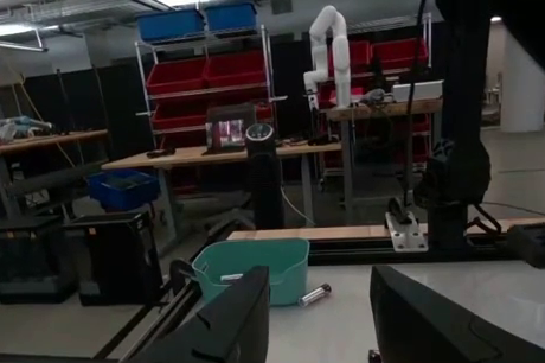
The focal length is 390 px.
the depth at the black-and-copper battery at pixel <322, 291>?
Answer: about 505 millimetres
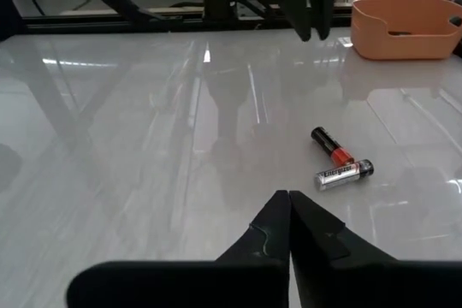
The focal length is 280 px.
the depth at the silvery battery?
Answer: about 220 millimetres
